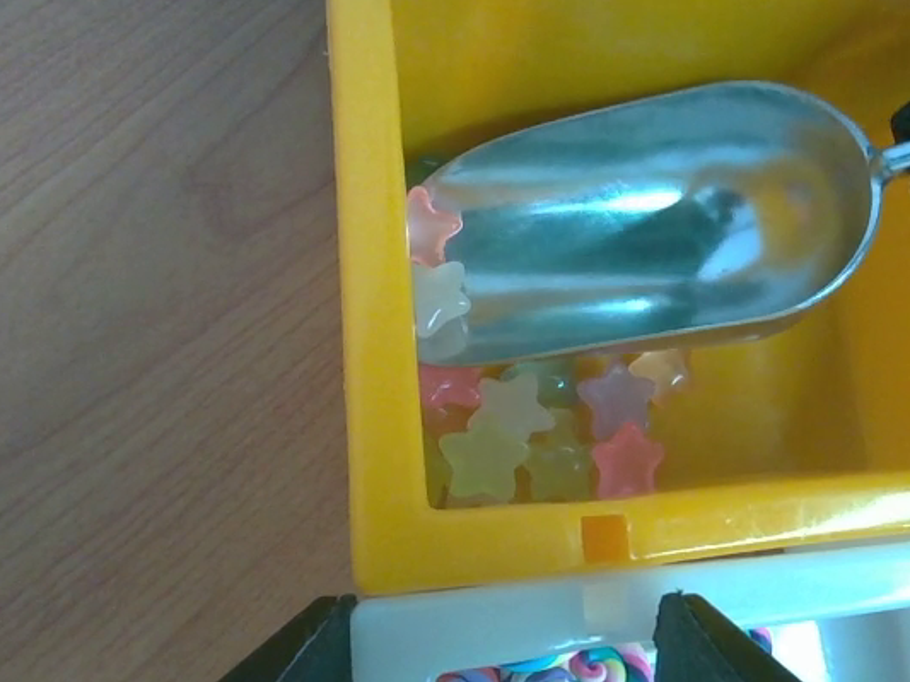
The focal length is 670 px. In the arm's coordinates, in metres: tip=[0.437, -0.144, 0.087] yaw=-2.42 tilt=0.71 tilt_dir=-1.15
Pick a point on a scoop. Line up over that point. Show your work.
Scoop: pixel (697, 214)
Spot straight below the gripper: (512, 639)
Gap right in the picture ≈ 0.050 m
Gap up in the picture ≈ 0.087 m
Picture right, in the arm's axes = (cos(yaw), sin(yaw)) = (cos(-2.42), sin(-2.42)) = (-0.751, -0.661)
Picture up, in the arm's axes = (-sin(yaw), cos(yaw)) = (0.661, -0.751)
Move = gap right × picture right + gap up × picture up = 0.050 × (-0.751, -0.661) + 0.087 × (0.661, -0.751) = (0.020, -0.098) m
Target = tip + move = (0.437, -0.144) + (0.020, -0.098) = (0.457, -0.242) m
Length of the move = √(0.020² + (-0.098)²) = 0.100 m
Already lined up (within 0.02 m)? 0.100 ≥ 0.02, so no
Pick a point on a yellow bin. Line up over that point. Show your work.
Yellow bin: pixel (873, 421)
Spot straight below the gripper: (512, 639)
Gap right in the picture ≈ 0.124 m
Gap up in the picture ≈ 0.050 m
Picture right, in the arm's axes = (cos(yaw), sin(yaw)) = (cos(-2.42), sin(-2.42)) = (-0.751, -0.661)
Picture up, in the arm's axes = (-sin(yaw), cos(yaw)) = (0.661, -0.751)
Move = gap right × picture right + gap up × picture up = 0.124 × (-0.751, -0.661) + 0.050 × (0.661, -0.751) = (-0.060, -0.120) m
Target = tip + move = (0.437, -0.144) + (-0.060, -0.120) = (0.377, -0.264) m
Length of the move = √((-0.060)² + (-0.120)²) = 0.134 m
Already lined up (within 0.02 m)? 0.134 ≥ 0.02, so no
